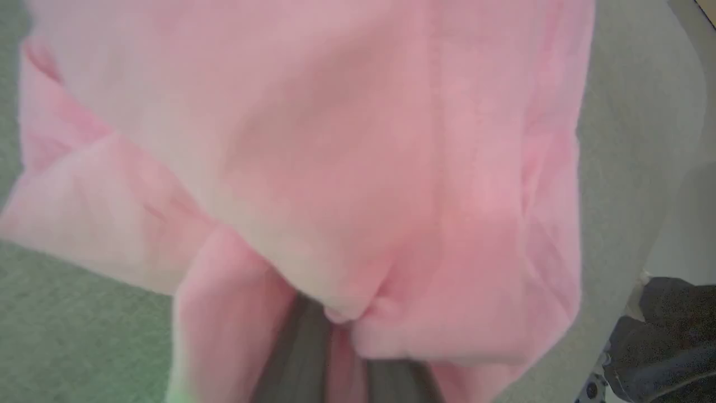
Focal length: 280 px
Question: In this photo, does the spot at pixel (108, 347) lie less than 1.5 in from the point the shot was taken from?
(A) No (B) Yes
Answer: A

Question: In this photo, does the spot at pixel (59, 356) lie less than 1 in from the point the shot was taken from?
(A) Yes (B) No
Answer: B

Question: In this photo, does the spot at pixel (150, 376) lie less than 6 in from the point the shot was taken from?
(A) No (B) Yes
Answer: B

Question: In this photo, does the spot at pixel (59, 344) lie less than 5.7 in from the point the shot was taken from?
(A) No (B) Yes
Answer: B

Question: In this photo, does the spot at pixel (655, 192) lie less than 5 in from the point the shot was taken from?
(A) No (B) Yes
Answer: A

